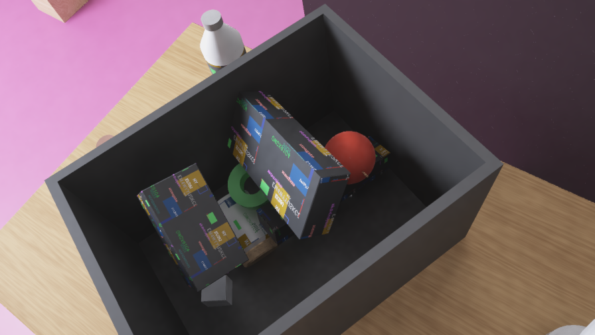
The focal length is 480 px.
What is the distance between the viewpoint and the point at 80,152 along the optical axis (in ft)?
2.725

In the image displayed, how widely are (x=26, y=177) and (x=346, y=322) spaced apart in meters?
1.395

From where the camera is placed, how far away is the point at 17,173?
1608mm

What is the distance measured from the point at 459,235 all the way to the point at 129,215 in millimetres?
450

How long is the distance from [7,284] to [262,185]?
1.501ft

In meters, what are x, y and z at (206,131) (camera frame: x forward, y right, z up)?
(0.637, -0.121, 0.047)

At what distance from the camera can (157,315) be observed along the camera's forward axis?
573 millimetres

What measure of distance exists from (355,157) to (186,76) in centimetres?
42.7

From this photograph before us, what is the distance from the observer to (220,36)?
2.337 ft

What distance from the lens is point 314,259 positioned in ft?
2.246

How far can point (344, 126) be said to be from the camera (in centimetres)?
78.1

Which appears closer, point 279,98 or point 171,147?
point 171,147

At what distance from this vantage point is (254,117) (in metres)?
0.583

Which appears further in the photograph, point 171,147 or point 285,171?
point 171,147

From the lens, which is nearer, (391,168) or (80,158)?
(80,158)

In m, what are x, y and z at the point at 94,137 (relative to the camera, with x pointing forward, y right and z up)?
(0.841, -0.356, 0.052)

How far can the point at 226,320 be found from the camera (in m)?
0.661
